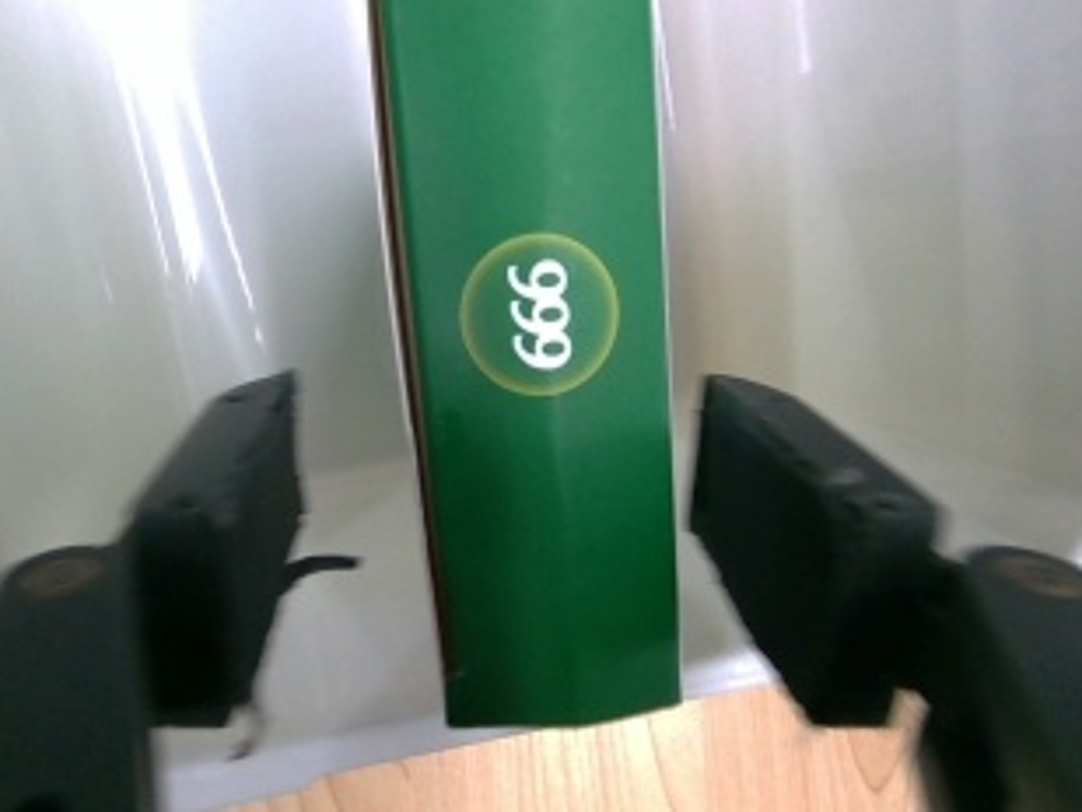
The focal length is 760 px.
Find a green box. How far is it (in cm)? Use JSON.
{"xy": [512, 50], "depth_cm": 7.2}
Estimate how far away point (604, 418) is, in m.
0.09
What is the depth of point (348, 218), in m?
0.21
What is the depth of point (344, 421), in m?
0.22
